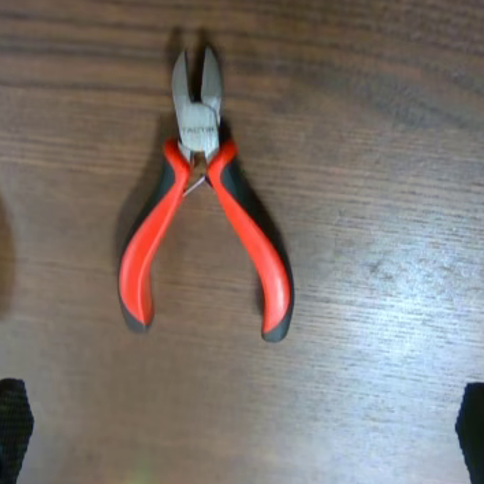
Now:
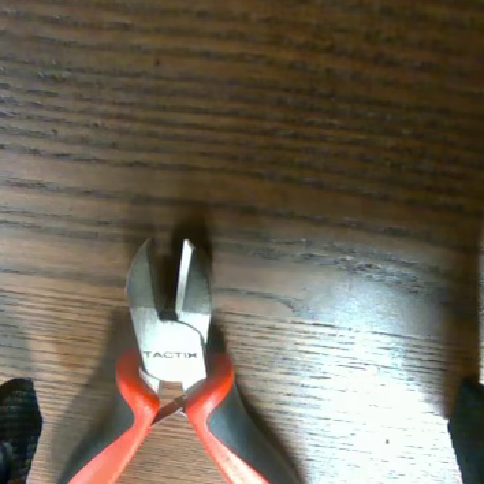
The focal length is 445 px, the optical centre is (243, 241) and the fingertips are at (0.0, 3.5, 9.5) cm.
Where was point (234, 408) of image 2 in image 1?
[238, 176]
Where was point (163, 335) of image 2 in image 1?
[193, 115]
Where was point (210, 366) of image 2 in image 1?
[222, 140]
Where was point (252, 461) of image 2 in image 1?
[249, 214]
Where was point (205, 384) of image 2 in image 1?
[219, 151]
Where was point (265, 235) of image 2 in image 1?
[254, 53]
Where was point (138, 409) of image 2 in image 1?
[178, 171]
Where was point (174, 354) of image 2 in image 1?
[200, 129]
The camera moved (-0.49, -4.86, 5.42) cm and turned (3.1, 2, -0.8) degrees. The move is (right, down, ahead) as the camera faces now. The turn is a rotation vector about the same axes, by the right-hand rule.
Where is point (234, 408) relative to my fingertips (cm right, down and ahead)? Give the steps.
Same point in image 1: (238, 176)
Lens distortion: small
Without the rotation = (238, 176) rotated by (-3.1, -2, 0.8) degrees = (223, 200)
Shift in y = 200 - 408 = -208 px
Pixels from centre = 200 - 241 = -41 px
Depth = (focal length * move down - pixels from centre * move ahead) / shift = (445 * (-4.86) - (-41) * 5.42) / (-208) = (-2162.7 - (-222.22)) / (-208) = -1940.48 / (-208) = 9.3 cm
Right of the camera = (x - centre x) * depth / focal length = (234 - 243) * 9.3 / 445 = -0.2 cm
Down from the camera = (y - centre y) * depth / focal length = (408 - 241) * 9.3 / 445 = 3.5 cm
Offset = (right, down, depth) - fingertips = (-0.2, 3.5, 9.3) - (0.0, 3.5, 9.5) = (-0.2, 0.0, -0.2) cm
Would closing now pinch that exact spot? yes
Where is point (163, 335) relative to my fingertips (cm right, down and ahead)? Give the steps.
Same point in image 1: (193, 115)
Lens distortion: small
Without the rotation = (193, 115) rotated by (-3.1, -2, 0.8) degrees = (180, 139)
Shift in y = 139 - 335 = -196 px
Pixels from centre = 139 - 241 = -102 px
Depth = (focal length * move down - pixels from centre * move ahead) / shift = (445 * (-4.86) - (-102) * 5.42) / (-196) = (-2162.7 - (-552.84)) / (-196) = -1609.86 / (-196) = 8.2 cm
Right of the camera = (x - centre x) * depth / focal length = (163 - 243) * 8.2 / 445 = -1.5 cm
Down from the camera = (y - centre y) * depth / focal length = (335 - 241) * 8.2 / 445 = 1.7 cm
Offset = (right, down, depth) - fingertips = (-1.5, 1.7, 8.2) - (0.0, 3.5, 9.5) = (-1.5, -1.8, -1.3) cm
Would closing now pinch that exact spot? no
